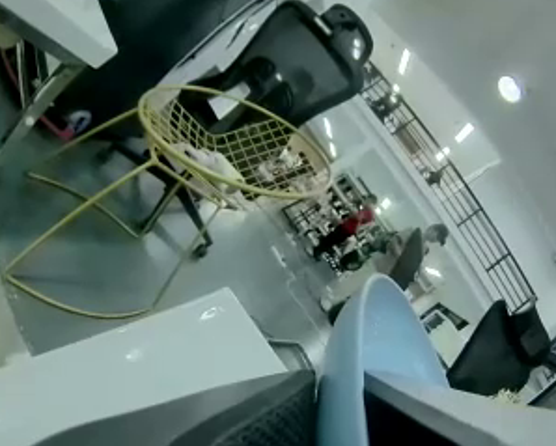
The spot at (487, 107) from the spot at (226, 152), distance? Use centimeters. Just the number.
650.3
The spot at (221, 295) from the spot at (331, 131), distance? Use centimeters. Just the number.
611.6
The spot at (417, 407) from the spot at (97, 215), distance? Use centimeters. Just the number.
108.3
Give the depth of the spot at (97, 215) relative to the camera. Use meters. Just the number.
0.920
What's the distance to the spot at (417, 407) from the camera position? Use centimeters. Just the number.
6.4
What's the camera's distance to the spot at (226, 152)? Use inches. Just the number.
37.2
